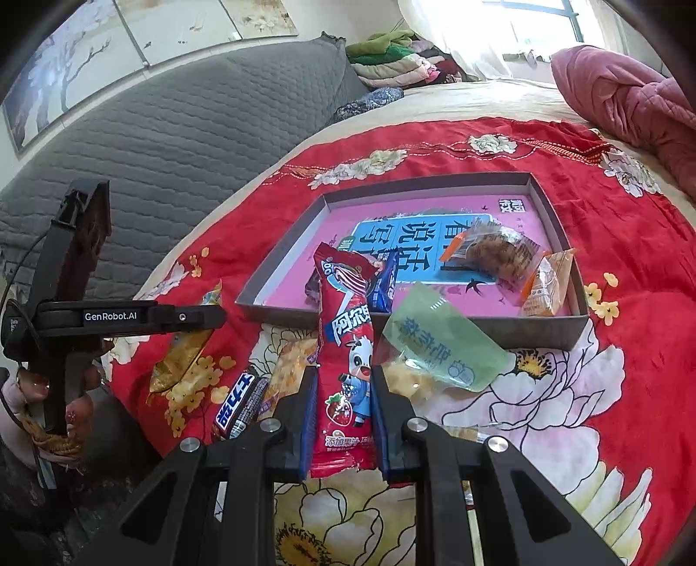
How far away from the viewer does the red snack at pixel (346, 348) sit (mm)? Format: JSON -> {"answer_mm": 115}
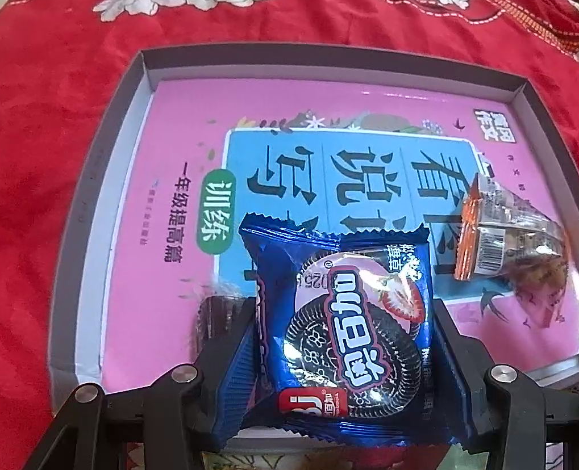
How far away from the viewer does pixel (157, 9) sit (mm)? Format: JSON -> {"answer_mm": 262}
